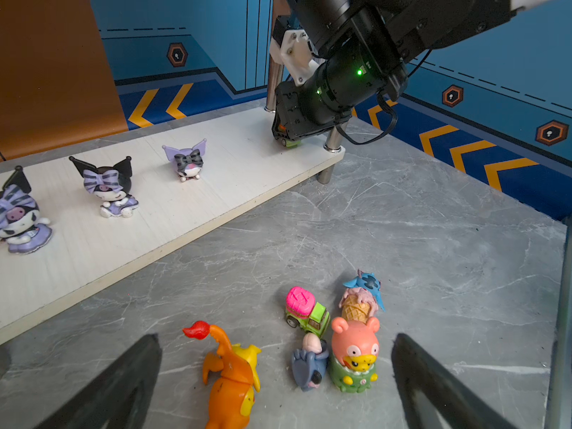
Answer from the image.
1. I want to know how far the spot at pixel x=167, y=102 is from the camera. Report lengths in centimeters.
Roughly 54.0cm.
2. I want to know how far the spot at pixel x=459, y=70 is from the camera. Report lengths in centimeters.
Roughly 56.5cm.
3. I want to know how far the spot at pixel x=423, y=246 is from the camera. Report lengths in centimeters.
Roughly 38.7cm.
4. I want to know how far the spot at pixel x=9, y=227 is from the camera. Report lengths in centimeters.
Roughly 18.1cm.
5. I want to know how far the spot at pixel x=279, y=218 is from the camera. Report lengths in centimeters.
Roughly 37.7cm.
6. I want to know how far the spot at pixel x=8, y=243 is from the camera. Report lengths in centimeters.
Roughly 21.1cm.
